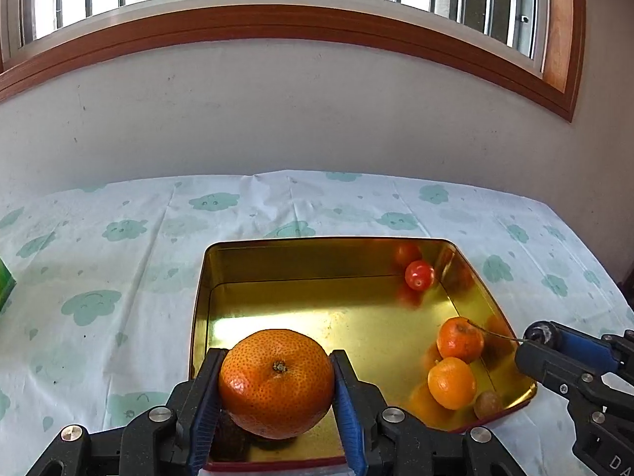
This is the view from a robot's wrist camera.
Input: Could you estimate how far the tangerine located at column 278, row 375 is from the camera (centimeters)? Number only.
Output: 9.4
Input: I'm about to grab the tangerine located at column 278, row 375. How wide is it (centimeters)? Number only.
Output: 3.9
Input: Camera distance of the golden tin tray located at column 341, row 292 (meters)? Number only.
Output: 0.279
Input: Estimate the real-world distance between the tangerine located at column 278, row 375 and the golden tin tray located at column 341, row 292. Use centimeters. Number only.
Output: 19.5
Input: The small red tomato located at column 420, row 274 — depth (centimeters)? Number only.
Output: 26.9
